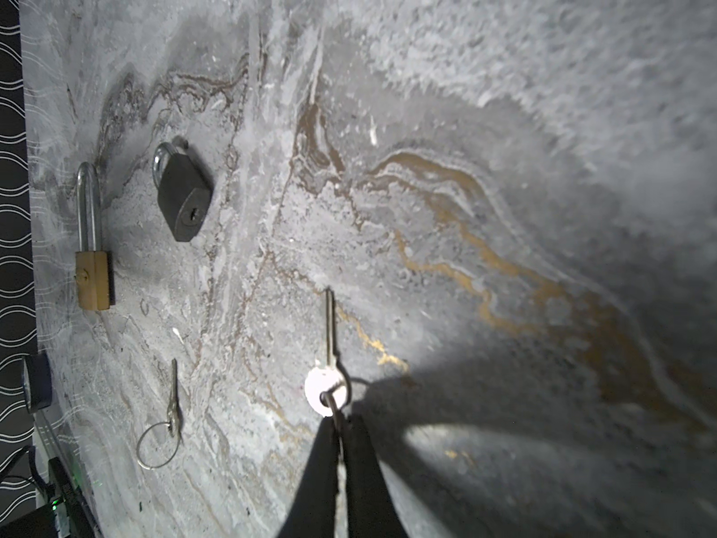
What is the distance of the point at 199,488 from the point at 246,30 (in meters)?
0.222

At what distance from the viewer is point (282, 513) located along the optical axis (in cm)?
12.8

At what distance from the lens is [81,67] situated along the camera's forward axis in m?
0.256

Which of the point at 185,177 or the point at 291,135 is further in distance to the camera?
the point at 185,177

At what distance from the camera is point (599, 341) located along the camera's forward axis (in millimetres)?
65

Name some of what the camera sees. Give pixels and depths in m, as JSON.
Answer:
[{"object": "key", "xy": [328, 336], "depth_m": 0.106}]

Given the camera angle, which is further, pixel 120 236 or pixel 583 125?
pixel 120 236

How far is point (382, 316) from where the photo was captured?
94 millimetres

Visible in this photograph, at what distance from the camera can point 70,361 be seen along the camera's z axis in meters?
0.345

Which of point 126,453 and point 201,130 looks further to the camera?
point 126,453

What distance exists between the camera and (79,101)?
0.267m

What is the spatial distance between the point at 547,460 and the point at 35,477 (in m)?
0.627

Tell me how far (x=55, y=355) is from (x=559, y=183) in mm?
588

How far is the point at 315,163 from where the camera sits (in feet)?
0.345

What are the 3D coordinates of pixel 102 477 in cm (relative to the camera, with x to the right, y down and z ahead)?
(-25.5, 19.4, 29.0)

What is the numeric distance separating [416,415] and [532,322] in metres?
0.041

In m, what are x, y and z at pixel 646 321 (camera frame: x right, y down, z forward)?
(0.055, 0.009, 0.061)

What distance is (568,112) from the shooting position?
0.065 meters
